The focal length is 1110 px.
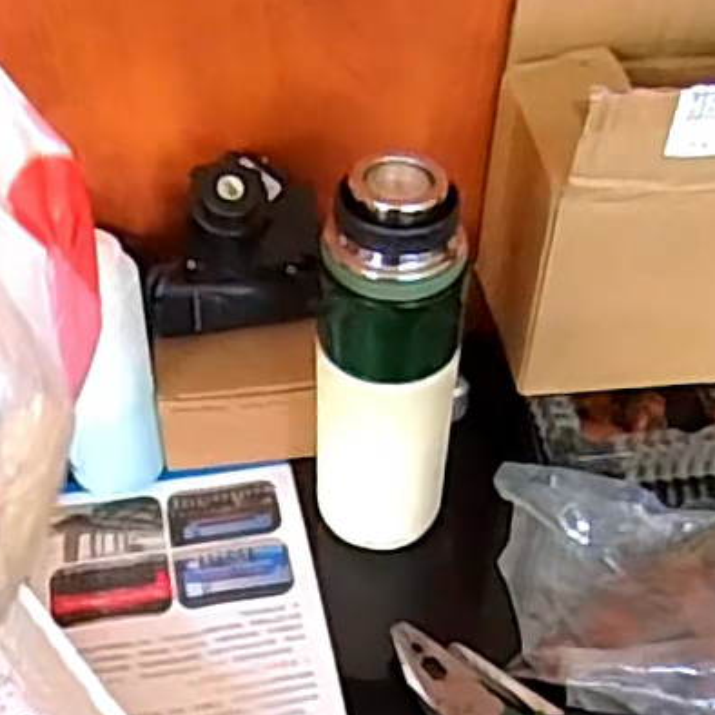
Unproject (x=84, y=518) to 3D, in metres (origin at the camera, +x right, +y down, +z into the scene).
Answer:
(-0.146, 0.086, 0.590)

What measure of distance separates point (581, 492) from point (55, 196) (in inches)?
12.06

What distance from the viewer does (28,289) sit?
0.351 m

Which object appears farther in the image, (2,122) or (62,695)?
(62,695)

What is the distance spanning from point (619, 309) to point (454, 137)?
129 millimetres

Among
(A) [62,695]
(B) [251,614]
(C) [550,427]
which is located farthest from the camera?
(C) [550,427]

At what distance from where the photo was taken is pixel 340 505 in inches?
22.28

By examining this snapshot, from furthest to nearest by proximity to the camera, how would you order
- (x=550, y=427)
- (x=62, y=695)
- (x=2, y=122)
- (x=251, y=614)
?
1. (x=550, y=427)
2. (x=251, y=614)
3. (x=62, y=695)
4. (x=2, y=122)

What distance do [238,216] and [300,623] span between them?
201 millimetres

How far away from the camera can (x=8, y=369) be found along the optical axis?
329 mm

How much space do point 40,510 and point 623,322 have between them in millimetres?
338

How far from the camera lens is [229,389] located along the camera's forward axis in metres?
0.587

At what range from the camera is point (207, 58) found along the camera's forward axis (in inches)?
22.49

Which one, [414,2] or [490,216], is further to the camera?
[490,216]

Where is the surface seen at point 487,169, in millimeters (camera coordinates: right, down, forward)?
(71, -100, 620)

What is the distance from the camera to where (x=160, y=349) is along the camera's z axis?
60.1 centimetres

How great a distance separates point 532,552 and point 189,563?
178 millimetres

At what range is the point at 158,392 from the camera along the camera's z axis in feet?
1.923

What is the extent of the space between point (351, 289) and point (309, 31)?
0.163m

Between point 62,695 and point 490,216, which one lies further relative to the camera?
point 490,216

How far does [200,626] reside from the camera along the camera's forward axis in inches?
21.34

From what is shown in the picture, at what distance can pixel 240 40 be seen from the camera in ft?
1.863

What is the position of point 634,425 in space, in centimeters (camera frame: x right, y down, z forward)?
(14.9, 3.7, 59.7)
